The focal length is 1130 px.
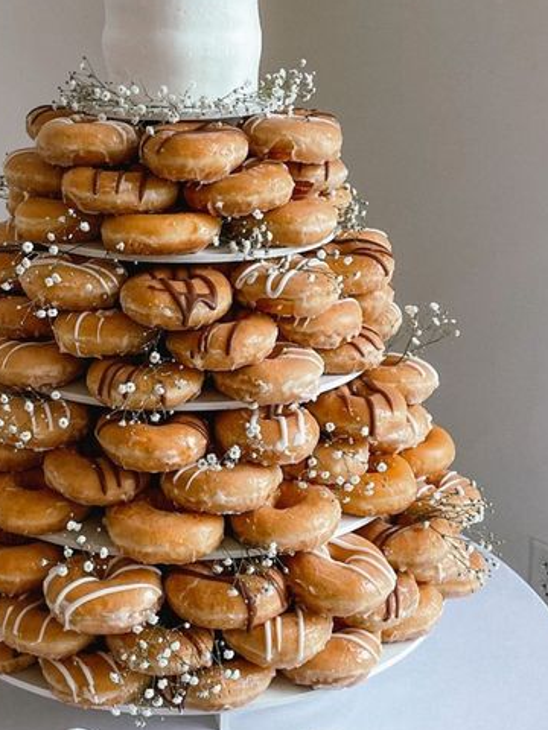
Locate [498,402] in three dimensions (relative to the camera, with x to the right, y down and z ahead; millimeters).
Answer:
(405, 65, 2115)

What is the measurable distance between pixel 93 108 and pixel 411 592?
0.61m

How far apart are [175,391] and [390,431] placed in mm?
249

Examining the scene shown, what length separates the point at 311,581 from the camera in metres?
1.12

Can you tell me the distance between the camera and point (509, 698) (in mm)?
1268

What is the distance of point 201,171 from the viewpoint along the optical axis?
1.08m

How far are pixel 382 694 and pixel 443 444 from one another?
0.28 m

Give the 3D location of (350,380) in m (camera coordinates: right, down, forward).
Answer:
(0.08, 0.02, 1.24)

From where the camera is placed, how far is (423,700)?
4.17ft

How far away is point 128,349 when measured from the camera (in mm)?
1095

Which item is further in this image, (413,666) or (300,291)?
(413,666)

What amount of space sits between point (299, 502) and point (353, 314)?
202mm

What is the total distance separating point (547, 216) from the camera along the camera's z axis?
195 centimetres

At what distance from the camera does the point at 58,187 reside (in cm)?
117

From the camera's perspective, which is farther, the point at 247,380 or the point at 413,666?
the point at 413,666

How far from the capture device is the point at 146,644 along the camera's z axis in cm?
108

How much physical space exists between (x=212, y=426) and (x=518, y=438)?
3.51 ft

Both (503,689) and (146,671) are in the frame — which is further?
(503,689)

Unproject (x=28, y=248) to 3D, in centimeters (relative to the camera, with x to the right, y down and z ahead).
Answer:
(-25, -12, 111)

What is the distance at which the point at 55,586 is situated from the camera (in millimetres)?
1073

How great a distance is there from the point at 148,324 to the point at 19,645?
0.33m
